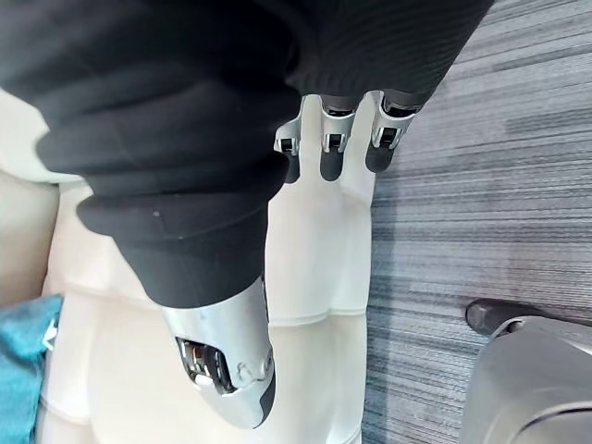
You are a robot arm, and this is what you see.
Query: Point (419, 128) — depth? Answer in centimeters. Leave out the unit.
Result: 63.3
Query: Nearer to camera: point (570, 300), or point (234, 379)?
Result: point (234, 379)
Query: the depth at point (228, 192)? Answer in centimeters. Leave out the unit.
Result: 6.2
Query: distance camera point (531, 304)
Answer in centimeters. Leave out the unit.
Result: 49.5
